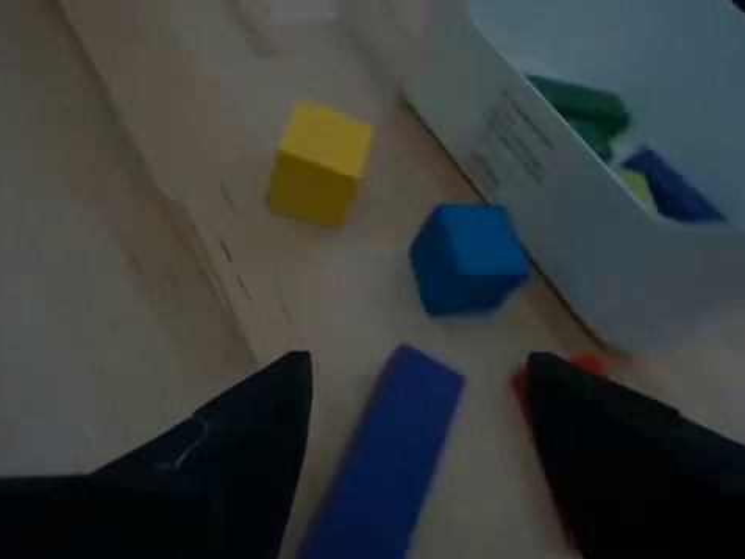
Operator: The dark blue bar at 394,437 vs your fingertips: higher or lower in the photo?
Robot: In the photo, the dark blue bar at 394,437 appears lower than the fingertips.
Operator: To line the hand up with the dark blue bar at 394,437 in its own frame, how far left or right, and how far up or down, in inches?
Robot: The gripper should go 0.2 in to the left and 1.4 in down.
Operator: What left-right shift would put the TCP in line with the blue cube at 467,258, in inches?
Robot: It comes to 0.8 in to the right.
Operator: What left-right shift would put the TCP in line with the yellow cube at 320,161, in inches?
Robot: It comes to 1.1 in to the left.
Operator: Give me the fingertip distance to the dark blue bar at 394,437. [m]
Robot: approx 0.041 m
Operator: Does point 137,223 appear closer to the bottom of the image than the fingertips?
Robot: No.
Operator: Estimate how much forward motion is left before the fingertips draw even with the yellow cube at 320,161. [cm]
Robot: Something like 7.9 cm.
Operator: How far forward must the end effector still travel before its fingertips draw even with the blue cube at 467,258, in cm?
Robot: Close to 6.5 cm.
